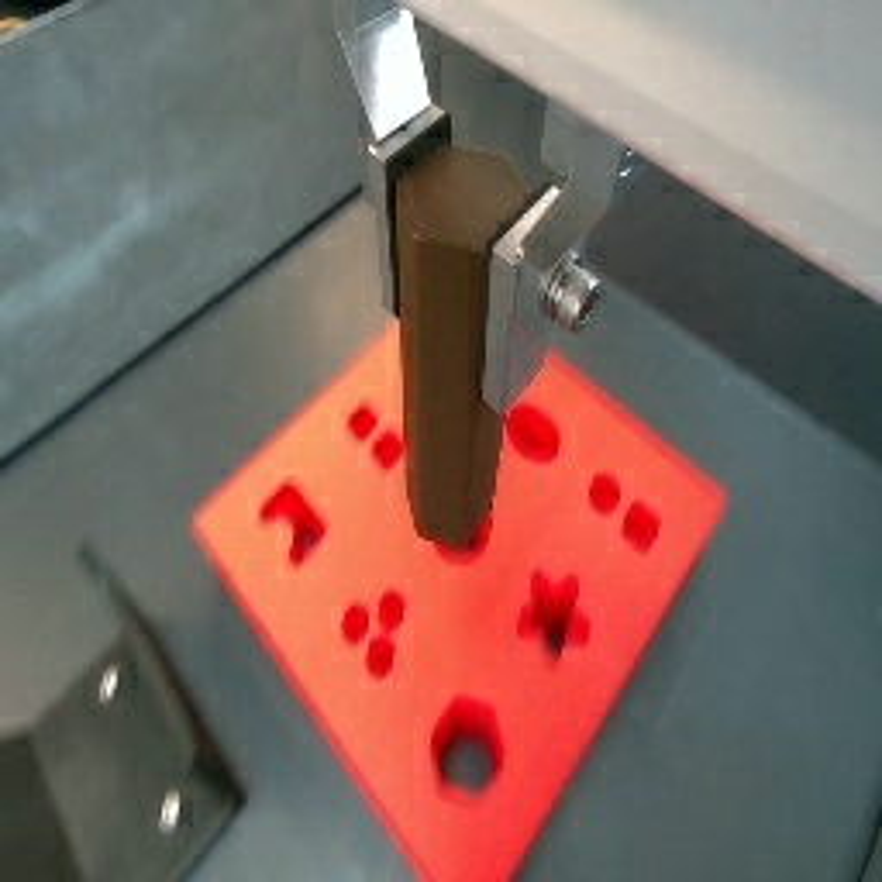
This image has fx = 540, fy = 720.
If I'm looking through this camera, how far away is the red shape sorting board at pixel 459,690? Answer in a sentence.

The red shape sorting board at pixel 459,690 has a depth from the camera of 10.7 inches.

